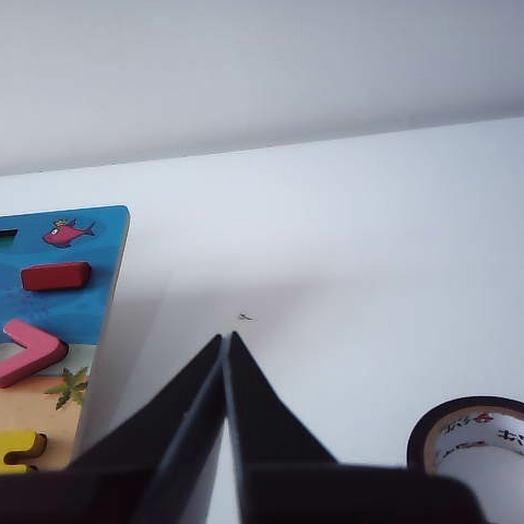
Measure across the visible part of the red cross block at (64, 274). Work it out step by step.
Actual size ≈ 3.4 cm
Opposite edges: (22, 278), (89, 273)
Size in the image = √((89 - 22)² + (278 - 273)²) = 67 px
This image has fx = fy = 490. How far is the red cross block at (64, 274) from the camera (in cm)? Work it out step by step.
Distance from the camera = focal length × actual size / size in the image = 490 × 3.4 / 67 = 24.9 cm
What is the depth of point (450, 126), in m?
0.517
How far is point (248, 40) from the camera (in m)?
0.511
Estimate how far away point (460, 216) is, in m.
0.363
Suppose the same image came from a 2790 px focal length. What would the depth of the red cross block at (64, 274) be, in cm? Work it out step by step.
Distance from the camera = focal length × actual size / size in the image = 2790 × 3.4 / 67 = 141.6 cm
